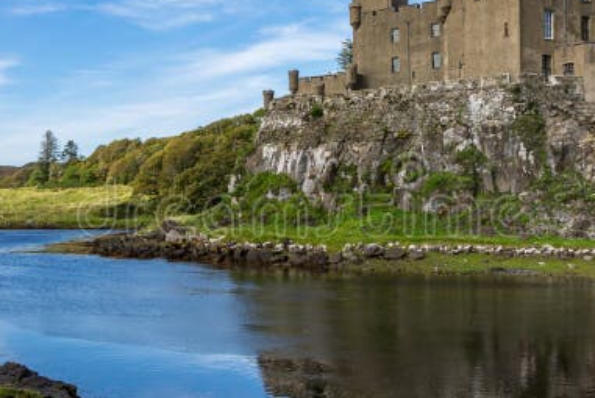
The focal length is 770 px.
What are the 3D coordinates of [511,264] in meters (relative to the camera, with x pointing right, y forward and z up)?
(14.44, 51.76, -4.42)

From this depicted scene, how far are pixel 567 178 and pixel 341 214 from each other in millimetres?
19964

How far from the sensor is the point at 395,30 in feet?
251

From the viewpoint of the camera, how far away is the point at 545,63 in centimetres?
6657

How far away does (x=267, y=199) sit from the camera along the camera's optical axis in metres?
78.0

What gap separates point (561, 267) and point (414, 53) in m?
32.6

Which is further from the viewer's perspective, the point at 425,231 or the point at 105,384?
the point at 425,231

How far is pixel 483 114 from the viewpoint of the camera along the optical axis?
66.6 meters

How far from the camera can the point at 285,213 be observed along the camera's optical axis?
7442 cm

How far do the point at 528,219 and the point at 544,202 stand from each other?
2.47 m

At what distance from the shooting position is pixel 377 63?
78008 mm

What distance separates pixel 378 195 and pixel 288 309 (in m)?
32.8

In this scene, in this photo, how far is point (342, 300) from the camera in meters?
41.3

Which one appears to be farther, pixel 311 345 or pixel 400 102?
pixel 400 102

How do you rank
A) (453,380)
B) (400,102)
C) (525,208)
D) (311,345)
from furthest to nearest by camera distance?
(400,102)
(525,208)
(311,345)
(453,380)

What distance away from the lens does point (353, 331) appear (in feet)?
105

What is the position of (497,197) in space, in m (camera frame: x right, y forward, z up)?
(16.63, 63.75, 0.13)

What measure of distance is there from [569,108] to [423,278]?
81.3ft

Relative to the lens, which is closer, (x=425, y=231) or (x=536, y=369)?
(x=536, y=369)

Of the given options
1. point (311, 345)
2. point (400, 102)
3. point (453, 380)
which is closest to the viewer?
point (453, 380)

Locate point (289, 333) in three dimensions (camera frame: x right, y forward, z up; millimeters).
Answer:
(-310, 32335, -5616)

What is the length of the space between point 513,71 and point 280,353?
45165 mm

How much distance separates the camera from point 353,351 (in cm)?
2826
